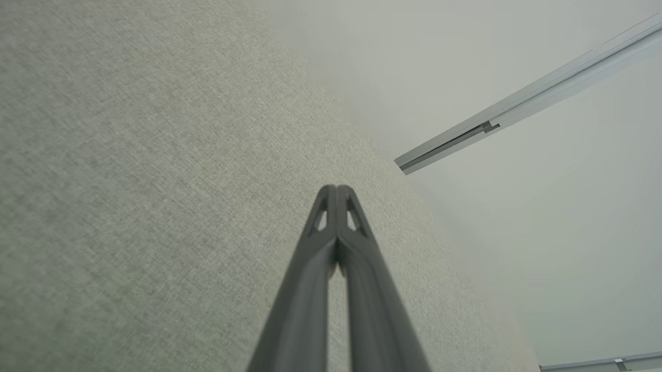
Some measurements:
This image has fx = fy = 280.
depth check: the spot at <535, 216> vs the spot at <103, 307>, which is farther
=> spot at <535, 216>
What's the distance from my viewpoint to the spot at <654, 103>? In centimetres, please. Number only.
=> 52.2
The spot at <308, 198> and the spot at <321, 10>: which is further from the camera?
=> spot at <321, 10>
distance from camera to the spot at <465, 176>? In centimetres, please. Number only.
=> 73.2
